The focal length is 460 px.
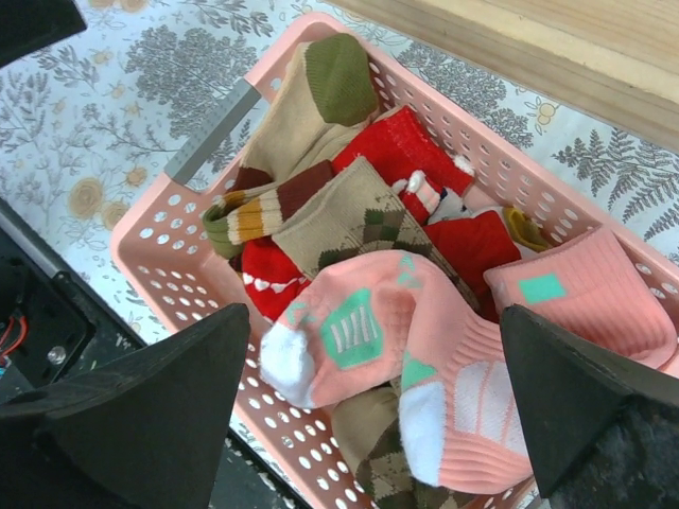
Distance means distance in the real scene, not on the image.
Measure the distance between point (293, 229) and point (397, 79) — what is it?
0.110 m

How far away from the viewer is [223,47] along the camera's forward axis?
418 millimetres

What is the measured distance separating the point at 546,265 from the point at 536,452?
128 millimetres

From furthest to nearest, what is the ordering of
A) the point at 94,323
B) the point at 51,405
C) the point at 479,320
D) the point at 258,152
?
1. the point at 94,323
2. the point at 258,152
3. the point at 479,320
4. the point at 51,405

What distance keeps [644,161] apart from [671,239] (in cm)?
5.5

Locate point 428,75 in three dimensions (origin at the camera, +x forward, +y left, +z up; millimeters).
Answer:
(350, -69, 138)

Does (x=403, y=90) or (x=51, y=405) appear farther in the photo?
(x=403, y=90)

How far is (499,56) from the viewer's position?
1.015 feet

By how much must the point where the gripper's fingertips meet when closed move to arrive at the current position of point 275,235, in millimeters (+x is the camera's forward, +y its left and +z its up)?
(108, 46, 30)

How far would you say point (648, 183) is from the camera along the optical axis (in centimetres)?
28.5

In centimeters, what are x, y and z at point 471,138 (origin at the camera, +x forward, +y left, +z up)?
(25.5, -7.5, 6.6)

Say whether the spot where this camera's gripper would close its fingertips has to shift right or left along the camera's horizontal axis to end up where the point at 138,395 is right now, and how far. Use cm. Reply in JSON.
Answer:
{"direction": "left", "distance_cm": 4.7}

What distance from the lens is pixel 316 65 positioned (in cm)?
27.7

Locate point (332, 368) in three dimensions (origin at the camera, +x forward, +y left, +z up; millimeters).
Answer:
(279, 4, -69)

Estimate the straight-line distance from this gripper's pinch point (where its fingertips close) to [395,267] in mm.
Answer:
98

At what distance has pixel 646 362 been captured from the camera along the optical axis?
196mm

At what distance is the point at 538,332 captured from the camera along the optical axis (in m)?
0.112

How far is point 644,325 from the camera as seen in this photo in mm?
206

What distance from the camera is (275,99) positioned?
31.1 cm

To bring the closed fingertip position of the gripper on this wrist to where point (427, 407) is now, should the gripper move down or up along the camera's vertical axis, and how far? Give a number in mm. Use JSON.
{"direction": "down", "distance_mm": 58}

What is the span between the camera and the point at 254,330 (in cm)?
34.9

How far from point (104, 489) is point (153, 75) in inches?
17.20

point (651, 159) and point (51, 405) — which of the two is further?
point (651, 159)

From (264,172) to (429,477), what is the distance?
0.747 feet

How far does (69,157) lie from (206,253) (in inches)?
7.60

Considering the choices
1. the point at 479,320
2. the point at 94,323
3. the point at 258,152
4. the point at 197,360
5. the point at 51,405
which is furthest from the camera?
the point at 94,323

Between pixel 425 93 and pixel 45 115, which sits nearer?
pixel 425 93
